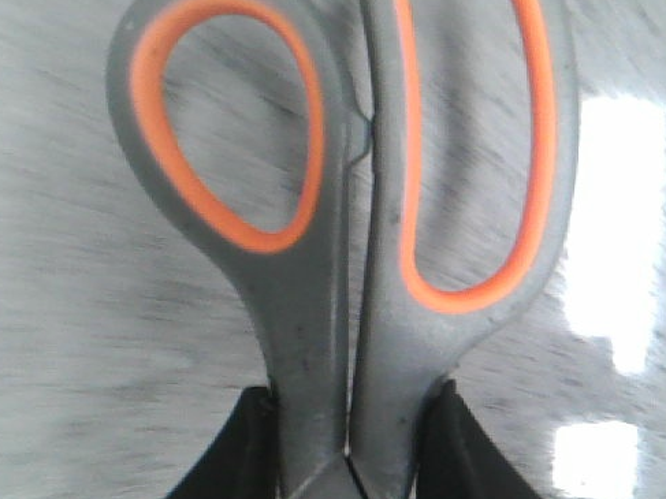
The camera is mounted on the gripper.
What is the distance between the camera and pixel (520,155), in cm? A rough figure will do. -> 16
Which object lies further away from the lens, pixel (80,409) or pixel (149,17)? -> pixel (80,409)
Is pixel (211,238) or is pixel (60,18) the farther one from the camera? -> pixel (60,18)
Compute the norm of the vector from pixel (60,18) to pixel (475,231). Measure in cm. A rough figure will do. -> 12
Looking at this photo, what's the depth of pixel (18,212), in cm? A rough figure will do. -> 19
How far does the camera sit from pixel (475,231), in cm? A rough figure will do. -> 17
